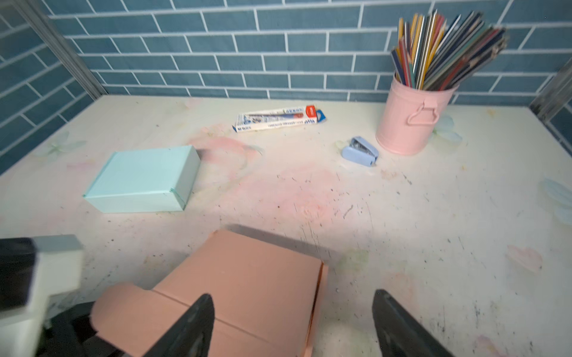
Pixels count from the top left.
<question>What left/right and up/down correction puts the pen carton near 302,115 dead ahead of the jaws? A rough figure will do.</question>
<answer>Right by 33 millimetres, then up by 16 millimetres</answer>
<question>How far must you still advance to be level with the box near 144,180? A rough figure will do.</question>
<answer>244 millimetres</answer>
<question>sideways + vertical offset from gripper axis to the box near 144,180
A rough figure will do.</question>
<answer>Left by 241 millimetres, then down by 55 millimetres</answer>
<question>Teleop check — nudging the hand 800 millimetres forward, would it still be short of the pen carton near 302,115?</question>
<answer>No</answer>
